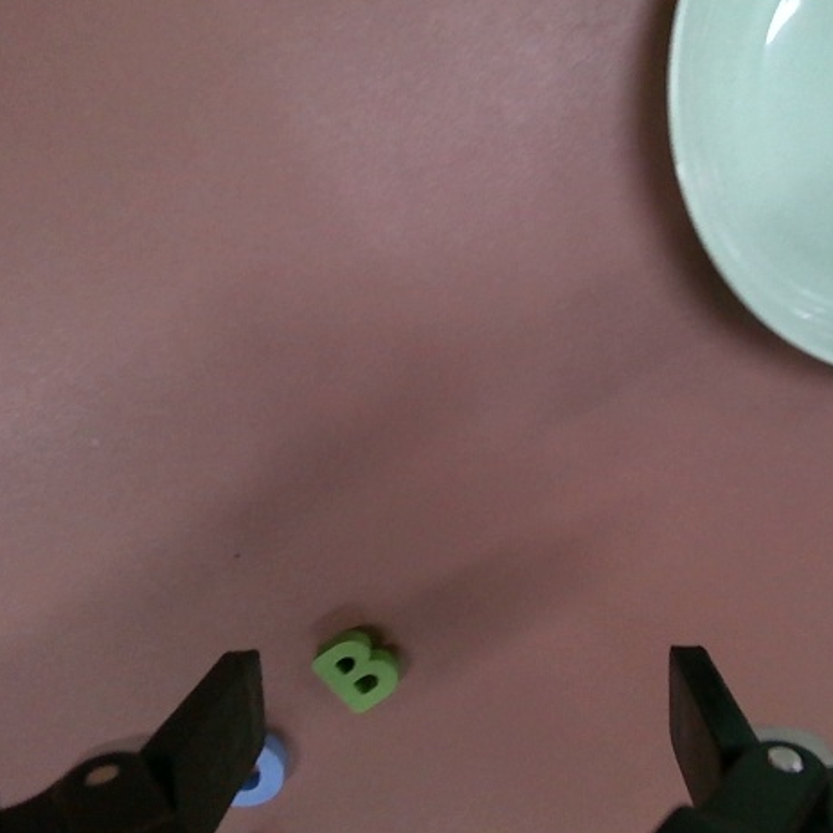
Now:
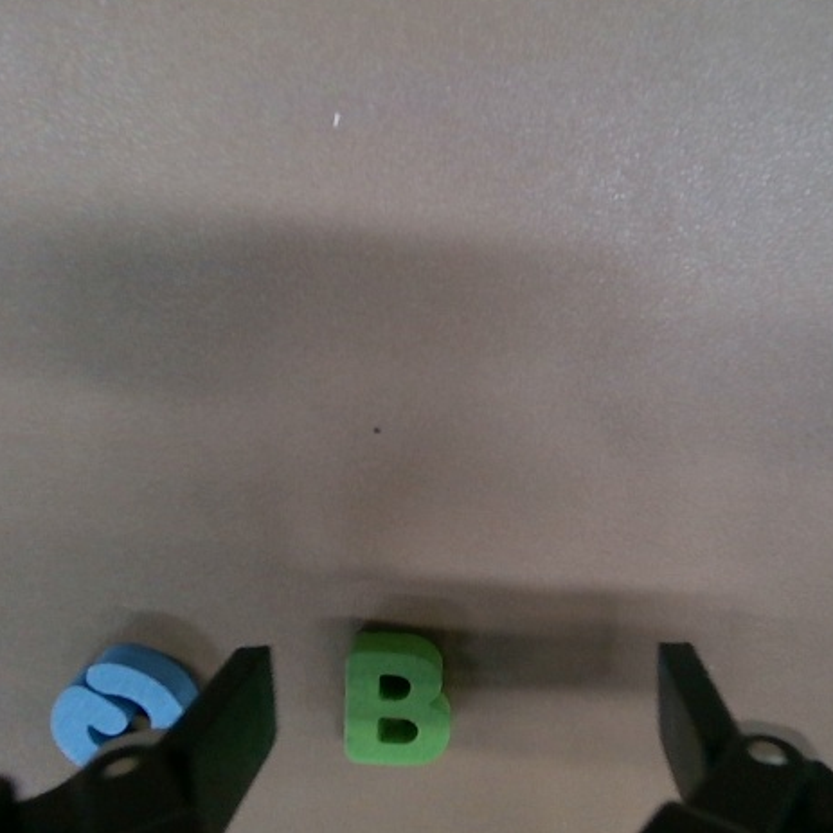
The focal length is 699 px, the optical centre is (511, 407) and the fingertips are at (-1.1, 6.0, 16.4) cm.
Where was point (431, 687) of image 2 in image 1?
[365, 657]
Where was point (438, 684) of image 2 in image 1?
[368, 649]
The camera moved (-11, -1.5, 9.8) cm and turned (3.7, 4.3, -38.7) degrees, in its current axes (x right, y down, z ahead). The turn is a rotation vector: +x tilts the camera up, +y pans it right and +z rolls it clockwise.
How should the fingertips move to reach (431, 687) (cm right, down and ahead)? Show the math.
In image 1: (365, 657)
Lens distortion: small
Without the rotation = (365, 657) rotated by (-3.7, -4.3, 38.7) degrees = (163, 541)
Shift in x = 163 − 431 = -268 px
Pixels from centre = 163 − 511 = -348 px
Depth = (focal length × move right − pixels from centre × move ahead) ÷ shift = (699 × (-11) − (-348) × 9.8) ÷ (-268) = (-7689 − (-3410.4)) ÷ (-268) = -4278.6 ÷ (-268) = 16.0 cm
Right of the camera = (x − centre x) × depth ÷ focal length = (431 − 511) × 16.0 ÷ 699 = -1.8 cm
Down from the camera = (y − centre y) × depth ÷ focal length = (687 − 407) × 16.0 ÷ 699 = 6.4 cm
Offset = (right, down, depth) − fingertips = (-1.8, 6.4, 16.0) − (-1.1, 6.0, 16.4) = (-0.7, 0.4, -0.4) cm
Between the fingers? yes
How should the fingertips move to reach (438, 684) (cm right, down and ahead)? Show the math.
In image 1: (368, 649)
Lens distortion: small
Without the rotation = (368, 649) rotated by (-3.7, -4.3, 38.7) degrees = (171, 536)
Shift in x = 171 − 438 = -267 px
Pixels from centre = 171 − 511 = -340 px
Depth = (focal length × move right − pixels from centre × move ahead) ÷ shift = (699 × (-11) − (-340) × 9.8) ÷ (-267) = (-7689 − (-3332)) ÷ (-267) = -4357 ÷ (-267) = 16.3 cm
Right of the camera = (x − centre x) × depth ÷ focal length = (438 − 511) × 16.3 ÷ 699 = -1.7 cm
Down from the camera = (y − centre y) × depth ÷ focal length = (684 − 407) × 16.3 ÷ 699 = 6.5 cm
Offset = (right, down, depth) − fingertips = (-1.7, 6.5, 16.3) − (-1.1, 6.0, 16.4) = (-0.6, 0.5, -0.1) cm
Between the fingers? yes
